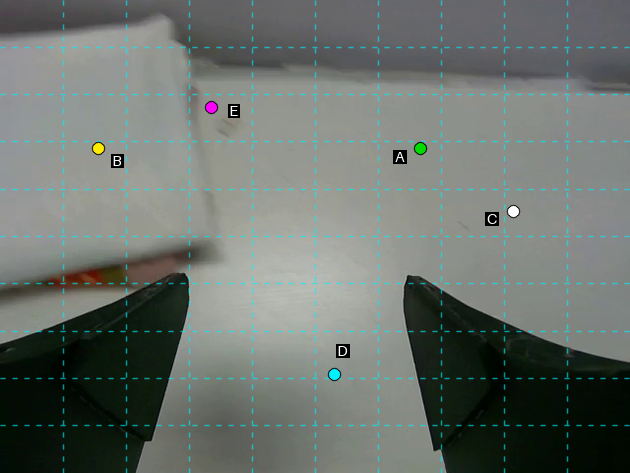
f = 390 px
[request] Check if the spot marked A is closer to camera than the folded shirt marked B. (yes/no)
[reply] no
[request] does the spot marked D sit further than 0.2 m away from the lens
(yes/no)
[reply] yes
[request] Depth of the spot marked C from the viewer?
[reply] 0.414 m
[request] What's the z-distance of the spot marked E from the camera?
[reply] 0.390 m
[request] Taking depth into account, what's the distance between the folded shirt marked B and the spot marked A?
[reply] 0.310 m
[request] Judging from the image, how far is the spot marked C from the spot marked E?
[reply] 0.336 m
